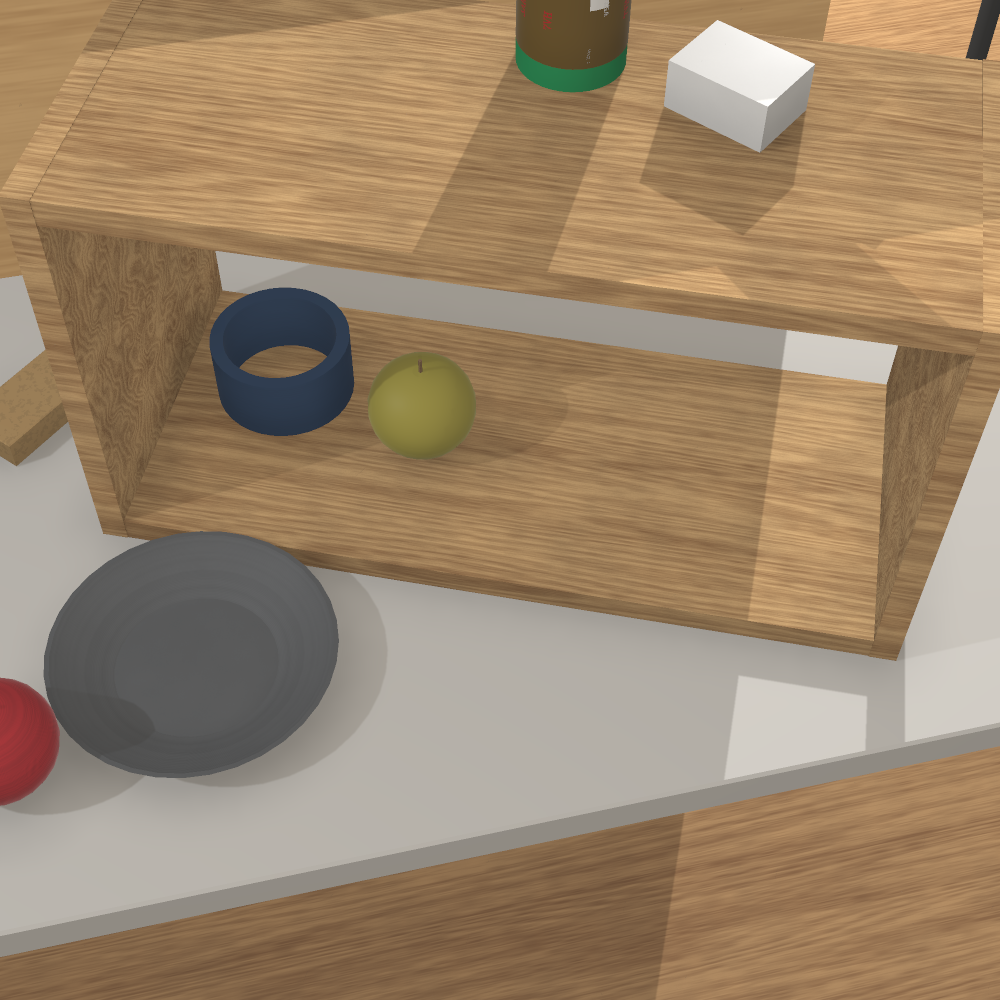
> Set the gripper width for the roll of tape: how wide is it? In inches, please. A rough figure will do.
4
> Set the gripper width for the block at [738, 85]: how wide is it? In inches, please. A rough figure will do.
3
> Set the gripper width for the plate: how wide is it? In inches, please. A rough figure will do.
7
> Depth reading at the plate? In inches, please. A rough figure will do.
38
